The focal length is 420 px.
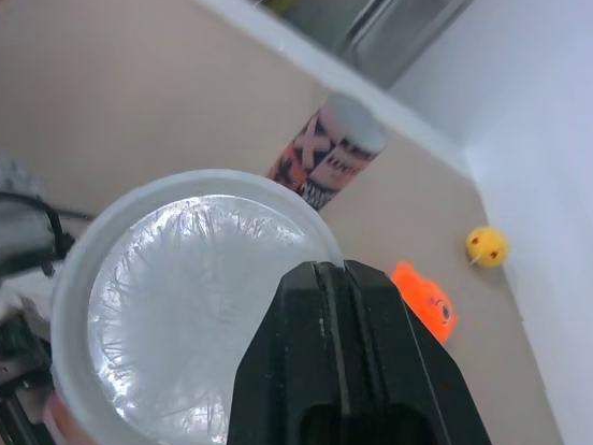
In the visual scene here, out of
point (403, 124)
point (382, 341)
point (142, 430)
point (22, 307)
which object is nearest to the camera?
point (382, 341)

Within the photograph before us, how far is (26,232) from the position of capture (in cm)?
25.6

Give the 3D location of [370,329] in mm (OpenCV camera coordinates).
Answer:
(12, 17, 66)

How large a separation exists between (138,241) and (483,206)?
32.40 inches

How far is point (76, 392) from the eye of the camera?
9.8 cm

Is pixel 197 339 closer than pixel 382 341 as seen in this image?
No

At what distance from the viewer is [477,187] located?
0.861 metres

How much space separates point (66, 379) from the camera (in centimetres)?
9.8

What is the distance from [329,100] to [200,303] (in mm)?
300

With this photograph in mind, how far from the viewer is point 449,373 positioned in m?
0.063

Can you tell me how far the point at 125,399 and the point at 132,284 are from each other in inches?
1.11

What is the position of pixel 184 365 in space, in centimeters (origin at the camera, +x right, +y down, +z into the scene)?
(-2.9, 3.7, 10.7)

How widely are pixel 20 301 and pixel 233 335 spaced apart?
0.552 feet

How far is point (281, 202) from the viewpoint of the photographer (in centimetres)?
11.6

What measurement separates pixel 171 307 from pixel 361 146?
28.4 centimetres

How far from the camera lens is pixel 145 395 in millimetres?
103

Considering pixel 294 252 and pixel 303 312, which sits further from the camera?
pixel 294 252

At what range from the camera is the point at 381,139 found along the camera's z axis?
39.0 centimetres

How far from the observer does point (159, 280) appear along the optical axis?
0.360 feet

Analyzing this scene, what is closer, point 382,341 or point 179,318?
point 382,341

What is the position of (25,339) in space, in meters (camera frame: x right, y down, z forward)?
(-0.152, 0.065, 0.233)

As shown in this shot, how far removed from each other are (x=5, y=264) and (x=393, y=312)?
0.831 ft

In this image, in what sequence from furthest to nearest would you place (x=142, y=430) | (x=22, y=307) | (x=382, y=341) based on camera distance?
(x=22, y=307)
(x=142, y=430)
(x=382, y=341)
